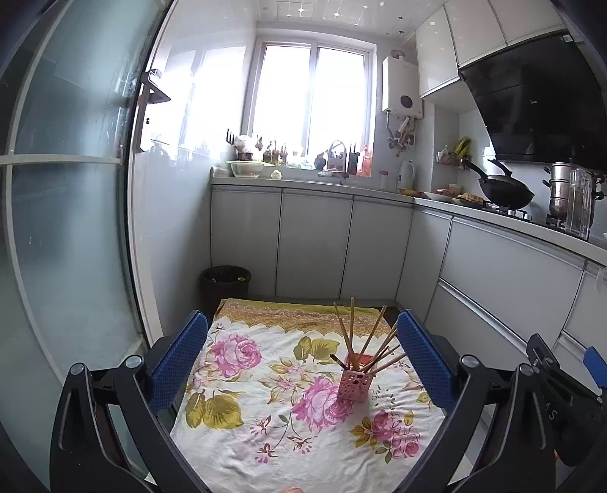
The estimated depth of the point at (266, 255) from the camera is 1.33m.
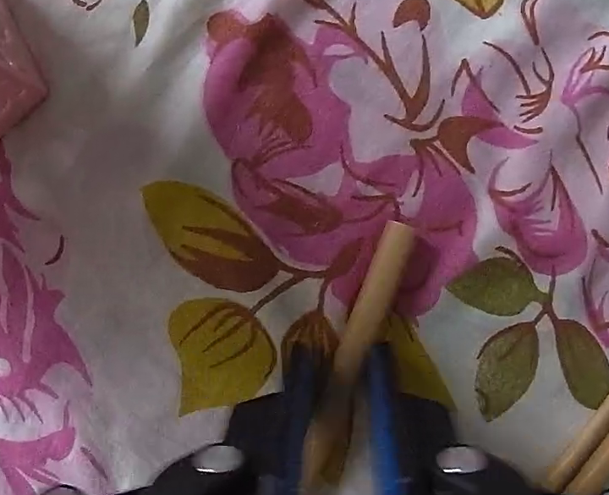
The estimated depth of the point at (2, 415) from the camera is 0.13m.
